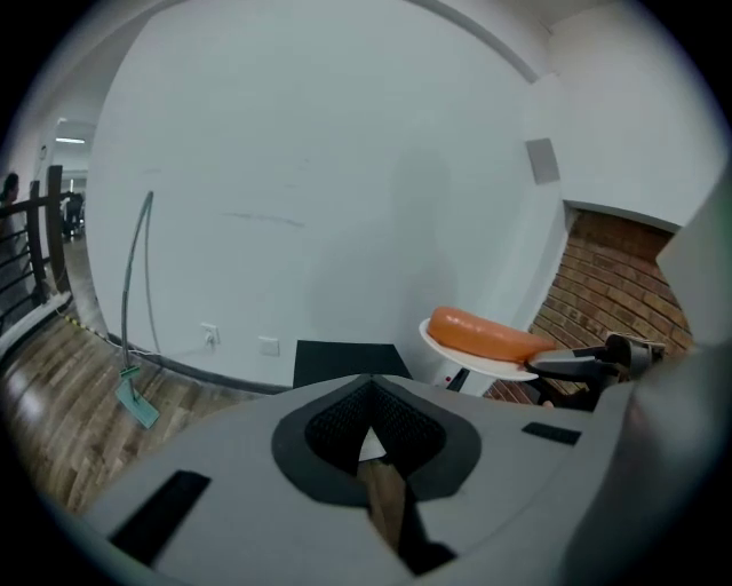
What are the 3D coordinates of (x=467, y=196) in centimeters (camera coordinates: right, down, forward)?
(38.9, -37.6, 57.8)

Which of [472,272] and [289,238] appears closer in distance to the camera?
[289,238]

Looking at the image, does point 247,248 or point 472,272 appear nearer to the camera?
point 247,248

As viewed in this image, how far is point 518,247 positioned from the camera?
0.708 meters

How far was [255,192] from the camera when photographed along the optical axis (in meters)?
0.444

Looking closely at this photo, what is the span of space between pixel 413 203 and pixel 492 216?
39.7cm

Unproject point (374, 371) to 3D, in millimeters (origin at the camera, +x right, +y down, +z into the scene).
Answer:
(21, 283, 576)

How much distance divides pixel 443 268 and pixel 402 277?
0.186 metres

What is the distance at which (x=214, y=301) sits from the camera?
0.541m

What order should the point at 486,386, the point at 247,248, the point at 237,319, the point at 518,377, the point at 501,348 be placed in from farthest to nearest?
the point at 486,386 → the point at 237,319 → the point at 247,248 → the point at 501,348 → the point at 518,377

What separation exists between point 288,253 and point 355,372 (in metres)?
0.459

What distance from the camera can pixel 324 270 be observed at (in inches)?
23.31

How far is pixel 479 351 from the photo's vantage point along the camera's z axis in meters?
0.175

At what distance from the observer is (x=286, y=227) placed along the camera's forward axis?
510 mm

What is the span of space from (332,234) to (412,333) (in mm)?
561

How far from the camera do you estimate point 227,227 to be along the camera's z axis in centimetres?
46.1

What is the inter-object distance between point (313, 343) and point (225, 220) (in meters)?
0.537

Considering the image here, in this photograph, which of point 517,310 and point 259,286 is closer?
point 259,286

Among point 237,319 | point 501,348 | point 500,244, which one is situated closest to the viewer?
point 501,348

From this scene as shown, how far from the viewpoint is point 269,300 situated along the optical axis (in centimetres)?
59.0

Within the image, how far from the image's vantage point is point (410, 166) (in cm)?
50.4

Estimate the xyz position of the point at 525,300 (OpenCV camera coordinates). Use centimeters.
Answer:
(77.3, 4.5, 68.0)

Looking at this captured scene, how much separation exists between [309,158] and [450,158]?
0.494m
